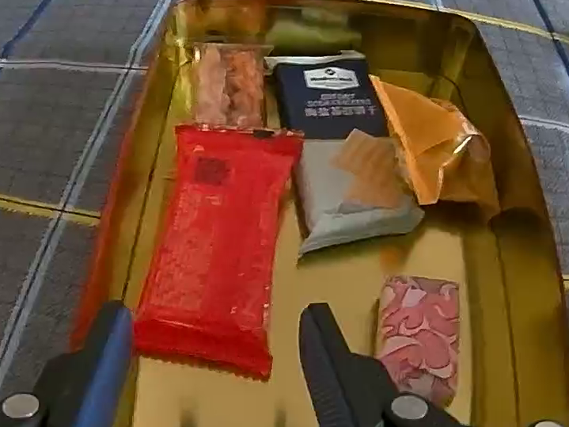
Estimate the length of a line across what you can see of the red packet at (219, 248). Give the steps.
Physical size: about 4.9 cm
Endpoints: (158, 240), (274, 257)
Size in pixels = sqrt((274 - 158)^2 + (257 - 240)^2) = 117 px
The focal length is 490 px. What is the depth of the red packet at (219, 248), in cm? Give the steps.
Distance = focal length * physical size / size in pixels = 490 * 4.9 / 117 = 20.5 cm
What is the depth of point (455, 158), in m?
0.199
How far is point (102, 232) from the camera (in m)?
0.178
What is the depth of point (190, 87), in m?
0.258
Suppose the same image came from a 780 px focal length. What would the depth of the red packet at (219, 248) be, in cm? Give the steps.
Distance = focal length * physical size / size in pixels = 780 * 4.9 / 117 = 32.7 cm
